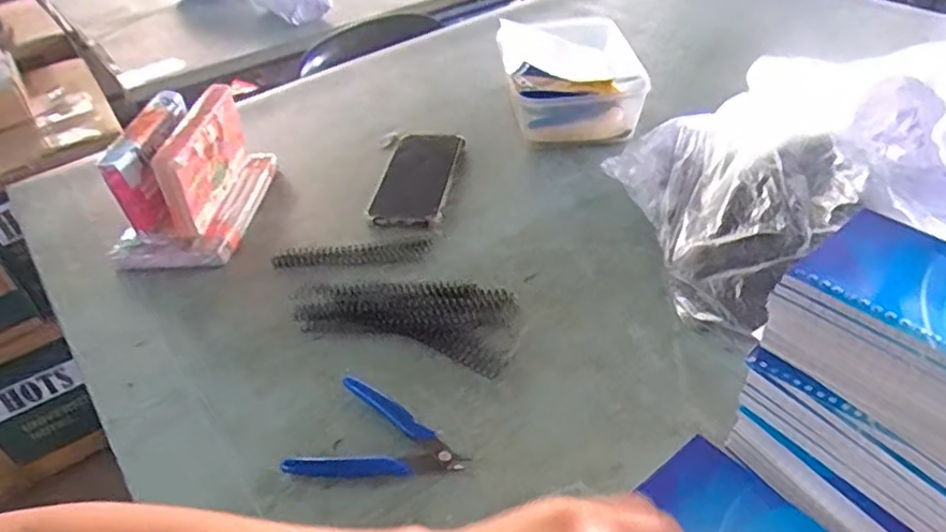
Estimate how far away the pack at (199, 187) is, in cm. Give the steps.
Edges: (214, 83), (213, 266)
Actual size parallel to the image plane: about 20.1 cm
Size in the image = sqrt((214 - 213)^2 + (266 - 83)^2) = 183 px
Focal length: about 660 px
Depth = focal length * actual size / size in the image = 660 * 20.1 / 183 = 72.5 cm
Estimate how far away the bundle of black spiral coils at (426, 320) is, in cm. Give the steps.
Edges: (300, 293), (515, 345)
Actual size parallel to the image plane: about 19.5 cm
Size in the image = sqrt((515 - 300)^2 + (345 - 293)^2) = 221 px
Depth = focal length * actual size / size in the image = 660 * 19.5 / 221 = 58.2 cm
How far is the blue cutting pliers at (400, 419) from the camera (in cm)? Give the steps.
Edges: (285, 459), (467, 459)
Actual size parallel to the image plane: about 13.5 cm
Size in the image = 467 - 285 = 182 px
Depth = focal length * actual size / size in the image = 660 * 13.5 / 182 = 49.0 cm
